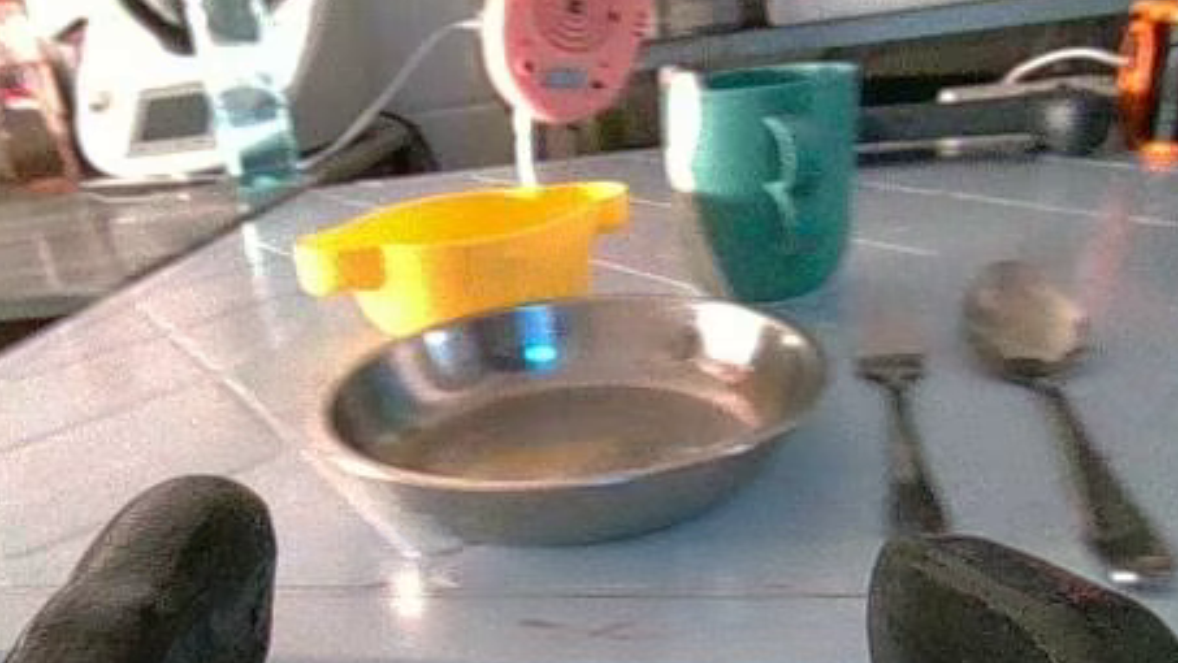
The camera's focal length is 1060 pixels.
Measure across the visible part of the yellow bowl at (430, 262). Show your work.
True size ~ 14.1 cm
Edge pixels: (310, 290), (624, 218)
Apparent size = sqrt((624 - 310)**2 + (290 - 218)**2) = 322 px
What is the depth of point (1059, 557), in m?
0.27
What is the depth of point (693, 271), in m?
0.50
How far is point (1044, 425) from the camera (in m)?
0.34
